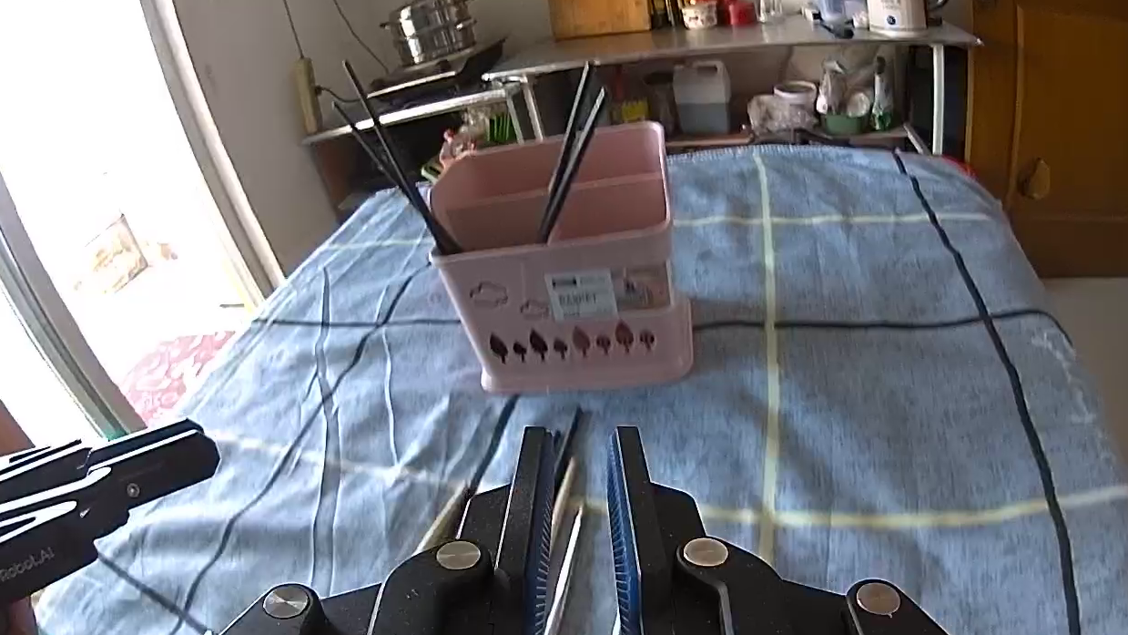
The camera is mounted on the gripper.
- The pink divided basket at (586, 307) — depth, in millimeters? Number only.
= 335
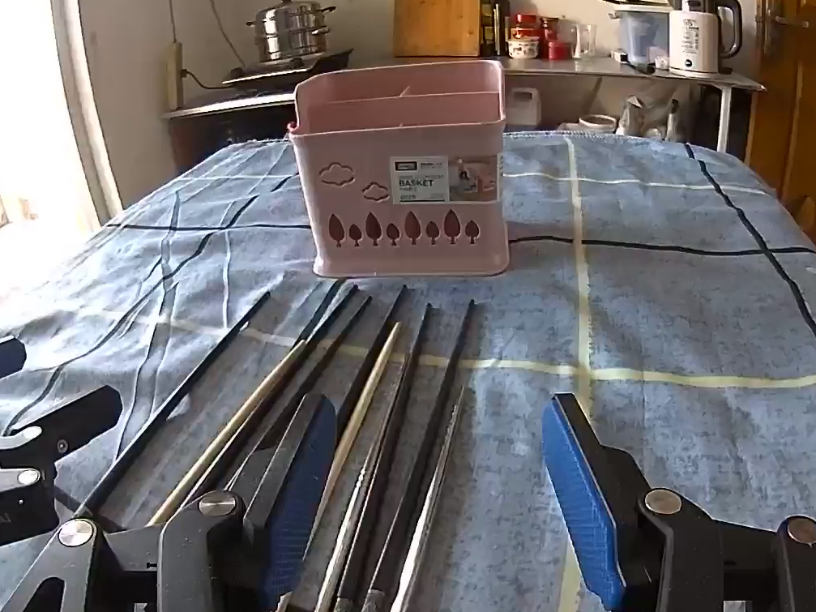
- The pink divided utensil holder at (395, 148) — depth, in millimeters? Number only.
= 316
